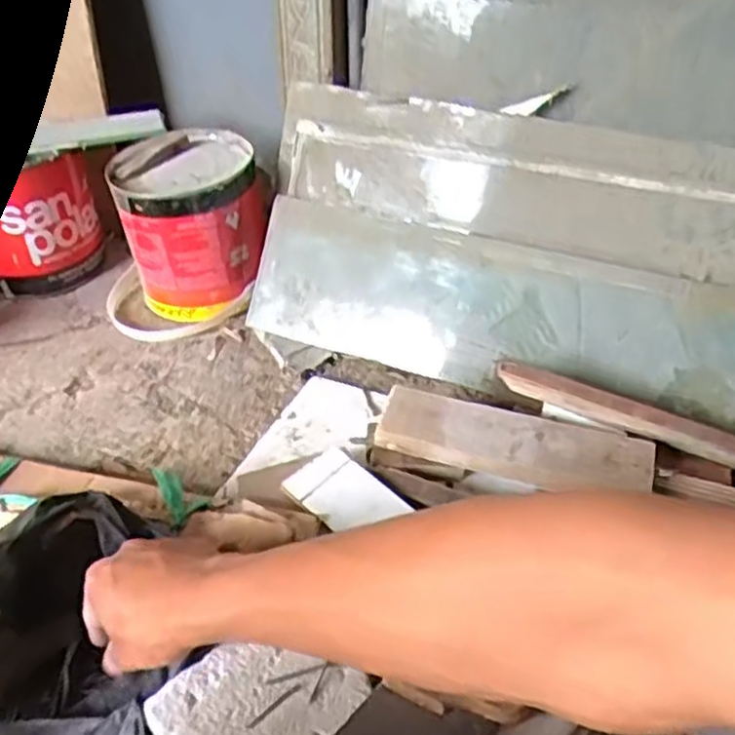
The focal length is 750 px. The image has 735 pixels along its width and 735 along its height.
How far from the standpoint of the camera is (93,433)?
694 millimetres

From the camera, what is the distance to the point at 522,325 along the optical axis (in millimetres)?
682

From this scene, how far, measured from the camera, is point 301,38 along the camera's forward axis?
0.778 metres

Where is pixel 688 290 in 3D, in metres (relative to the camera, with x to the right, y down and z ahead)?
(0.270, -0.064, 0.632)

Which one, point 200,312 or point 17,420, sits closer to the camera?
point 17,420

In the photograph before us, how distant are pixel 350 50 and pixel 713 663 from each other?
2.322ft

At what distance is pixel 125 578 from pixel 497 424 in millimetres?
305

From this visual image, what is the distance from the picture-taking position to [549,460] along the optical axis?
573 millimetres

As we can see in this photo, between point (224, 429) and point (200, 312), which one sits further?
point (200, 312)

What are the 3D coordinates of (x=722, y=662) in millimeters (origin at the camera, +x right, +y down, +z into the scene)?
(103, 86, 219)

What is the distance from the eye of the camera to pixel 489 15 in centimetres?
67.4

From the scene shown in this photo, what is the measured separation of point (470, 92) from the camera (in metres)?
0.740

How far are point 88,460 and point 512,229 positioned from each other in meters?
0.441

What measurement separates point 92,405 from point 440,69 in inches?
18.51

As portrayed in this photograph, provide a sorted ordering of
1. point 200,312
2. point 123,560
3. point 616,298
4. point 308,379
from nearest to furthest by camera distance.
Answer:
point 123,560, point 616,298, point 308,379, point 200,312

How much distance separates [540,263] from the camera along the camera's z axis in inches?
26.71

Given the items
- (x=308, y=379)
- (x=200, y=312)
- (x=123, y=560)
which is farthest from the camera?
(x=200, y=312)

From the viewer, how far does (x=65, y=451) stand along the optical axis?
0.679 meters

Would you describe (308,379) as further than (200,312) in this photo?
No

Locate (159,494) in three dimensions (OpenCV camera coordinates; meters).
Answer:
(-0.163, 0.100, 0.591)

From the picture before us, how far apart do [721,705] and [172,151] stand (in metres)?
0.711

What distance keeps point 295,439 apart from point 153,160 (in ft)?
1.110

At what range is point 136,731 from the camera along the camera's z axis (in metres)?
0.432
